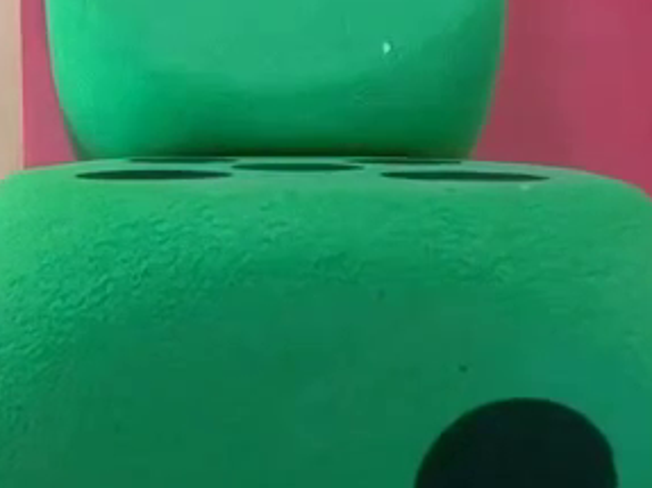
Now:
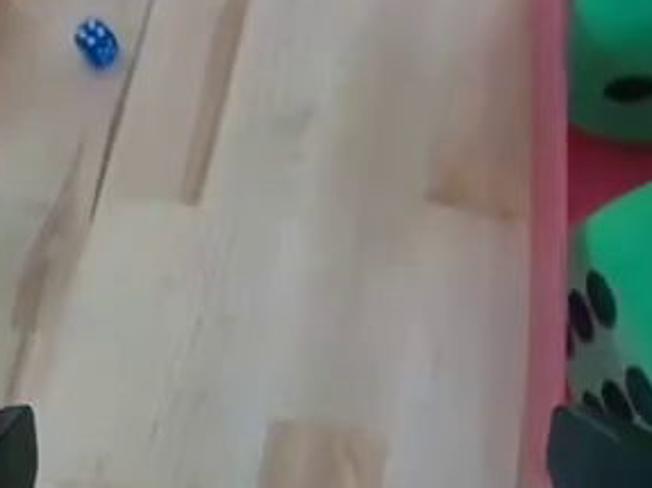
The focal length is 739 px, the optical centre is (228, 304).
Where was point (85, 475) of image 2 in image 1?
out of view
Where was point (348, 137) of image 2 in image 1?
out of view
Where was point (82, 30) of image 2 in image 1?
out of view
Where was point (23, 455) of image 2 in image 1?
on the gripper
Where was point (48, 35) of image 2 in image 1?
out of view
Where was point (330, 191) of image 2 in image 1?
out of view
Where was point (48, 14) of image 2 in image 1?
out of view
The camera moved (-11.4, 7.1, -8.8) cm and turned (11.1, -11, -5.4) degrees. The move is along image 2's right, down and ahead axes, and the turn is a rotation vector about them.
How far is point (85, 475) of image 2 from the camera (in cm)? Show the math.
Match in image 1: out of view, so can't triangulate
Depth by eye ≈ 27.2 cm
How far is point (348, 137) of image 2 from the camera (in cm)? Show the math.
Match in image 1: out of view, so can't triangulate
Depth by eye ≈ 29.8 cm
